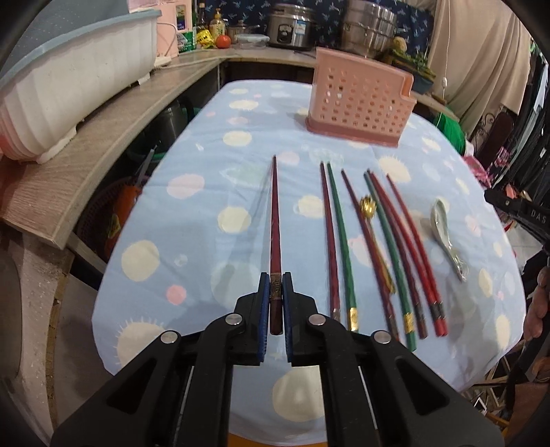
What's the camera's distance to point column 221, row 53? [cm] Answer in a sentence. The estimated depth of point column 221, row 53 from the camera is 52.2 centimetres.
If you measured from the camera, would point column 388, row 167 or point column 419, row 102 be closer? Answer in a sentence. In the comparison between point column 388, row 167 and point column 419, row 102, the closer to the camera is point column 388, row 167.
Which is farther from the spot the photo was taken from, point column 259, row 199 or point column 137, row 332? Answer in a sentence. In this photo, of point column 259, row 199 and point column 137, row 332, the more distant one is point column 259, row 199.
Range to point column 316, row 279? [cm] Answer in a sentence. The z-distance from the camera to point column 316, row 279 is 18.8 centimetres.
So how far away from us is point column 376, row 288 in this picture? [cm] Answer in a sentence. The depth of point column 376, row 288 is 18.5 centimetres.
